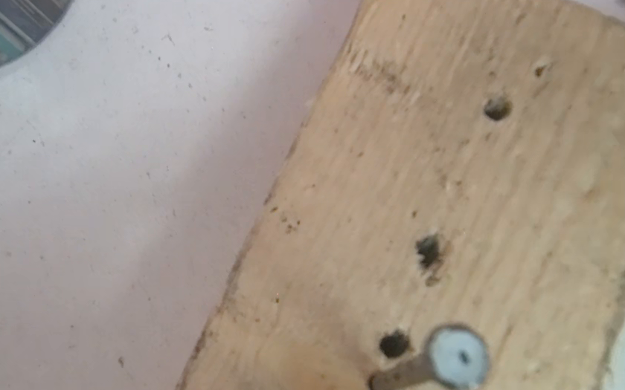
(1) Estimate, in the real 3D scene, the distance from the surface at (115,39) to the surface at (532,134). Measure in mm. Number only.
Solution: 130
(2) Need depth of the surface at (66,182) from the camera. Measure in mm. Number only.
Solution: 152
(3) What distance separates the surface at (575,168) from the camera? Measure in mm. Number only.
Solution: 121
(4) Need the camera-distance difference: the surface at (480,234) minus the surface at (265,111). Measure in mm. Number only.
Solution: -50
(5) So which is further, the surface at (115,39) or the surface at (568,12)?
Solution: surface at (115,39)
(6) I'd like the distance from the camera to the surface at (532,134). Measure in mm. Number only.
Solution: 123
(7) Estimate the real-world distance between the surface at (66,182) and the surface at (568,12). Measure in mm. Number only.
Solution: 143
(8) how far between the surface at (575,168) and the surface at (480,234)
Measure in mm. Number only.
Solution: 26
